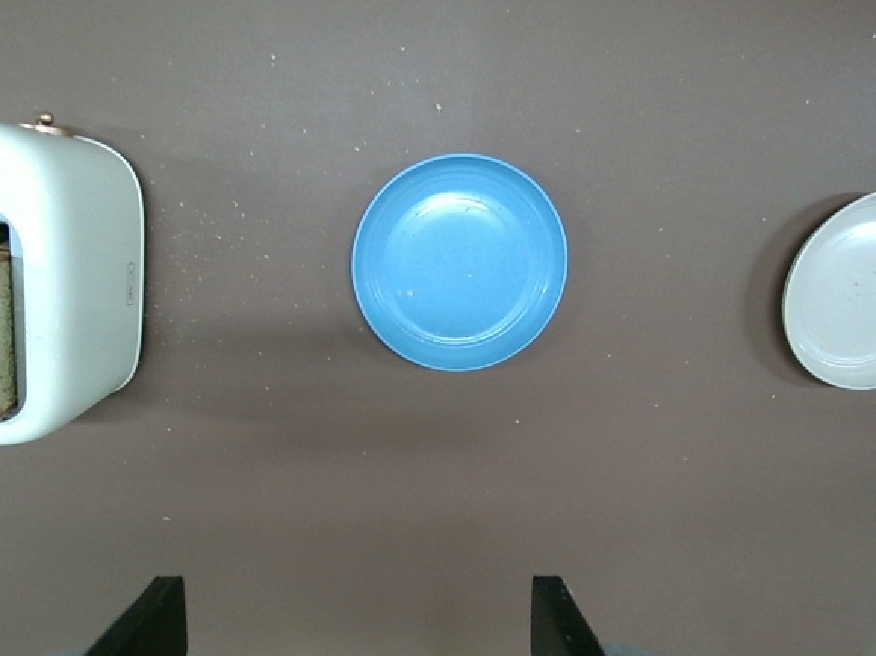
To bring the blue plate at pixel (460, 242) to the white toaster, should the robot move it toward the left or the right side of the image?
a) left
b) right
a
Can you confirm whether the blue plate at pixel (460, 242) is narrower than 5 inches?
a) No
b) Yes
a
